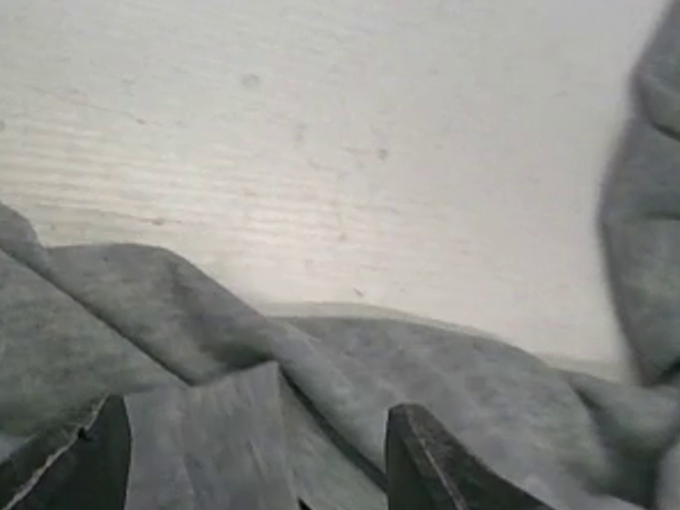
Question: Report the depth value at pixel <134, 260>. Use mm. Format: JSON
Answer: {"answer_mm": 198}

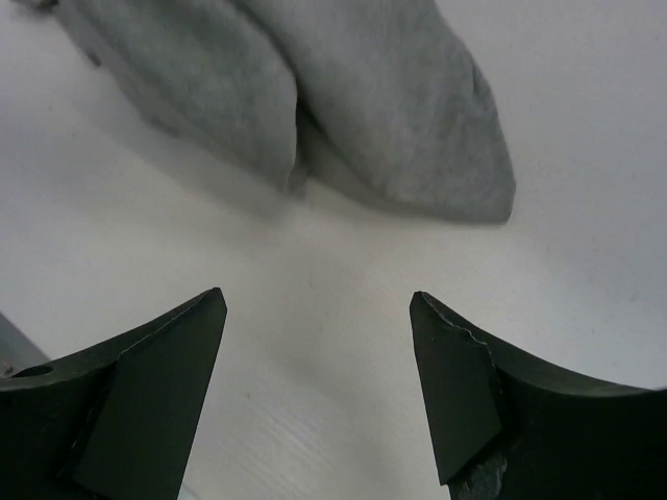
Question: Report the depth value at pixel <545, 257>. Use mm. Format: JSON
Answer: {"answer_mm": 294}

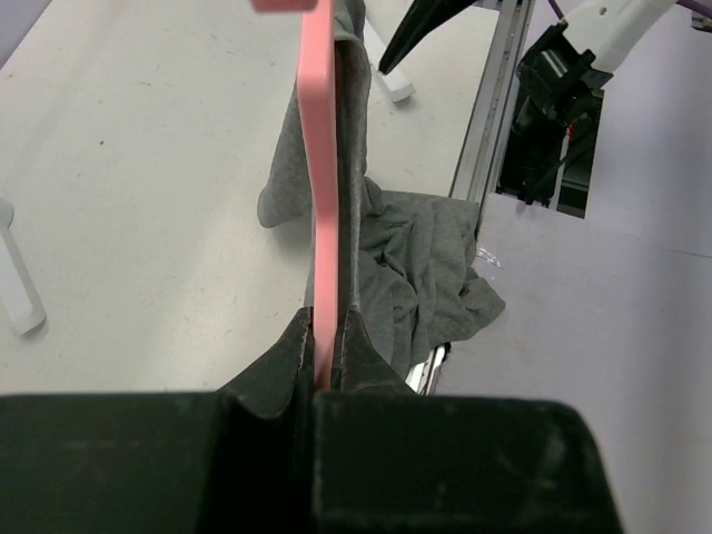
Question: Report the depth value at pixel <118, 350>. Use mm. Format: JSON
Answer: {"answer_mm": 510}

